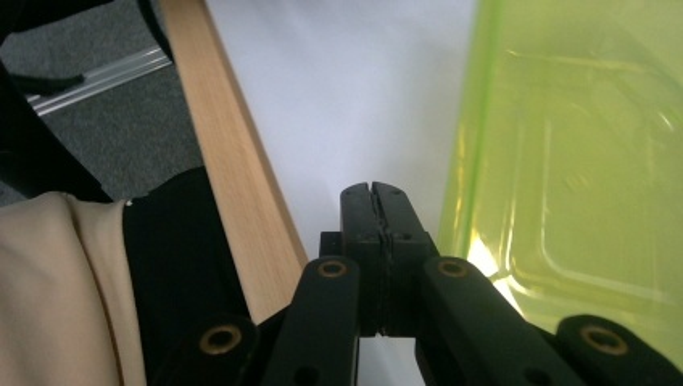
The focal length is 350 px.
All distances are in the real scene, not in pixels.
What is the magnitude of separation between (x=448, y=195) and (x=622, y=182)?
0.07 m

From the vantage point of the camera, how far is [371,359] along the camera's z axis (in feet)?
0.41

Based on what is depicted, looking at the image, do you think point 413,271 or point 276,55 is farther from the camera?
point 276,55

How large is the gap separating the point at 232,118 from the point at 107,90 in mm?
1052

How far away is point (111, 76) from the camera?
1000mm

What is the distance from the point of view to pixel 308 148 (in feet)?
0.52

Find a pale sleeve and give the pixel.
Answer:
(57, 296)

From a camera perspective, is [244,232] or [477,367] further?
[244,232]

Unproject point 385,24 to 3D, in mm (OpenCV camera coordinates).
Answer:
(23, -87, 180)

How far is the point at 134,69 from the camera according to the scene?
3.285 ft

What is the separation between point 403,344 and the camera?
0.13 meters

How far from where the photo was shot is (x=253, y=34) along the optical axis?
0.608 feet

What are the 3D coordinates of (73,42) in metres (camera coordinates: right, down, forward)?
(-0.820, -0.461, 1.065)

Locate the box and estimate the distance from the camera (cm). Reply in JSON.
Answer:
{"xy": [572, 185], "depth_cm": 14.5}

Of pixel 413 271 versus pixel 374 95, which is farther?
pixel 374 95

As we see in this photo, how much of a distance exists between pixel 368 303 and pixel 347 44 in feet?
0.46

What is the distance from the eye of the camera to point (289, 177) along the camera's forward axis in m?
0.15

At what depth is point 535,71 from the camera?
164 mm

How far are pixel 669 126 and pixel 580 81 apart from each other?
0.04 m
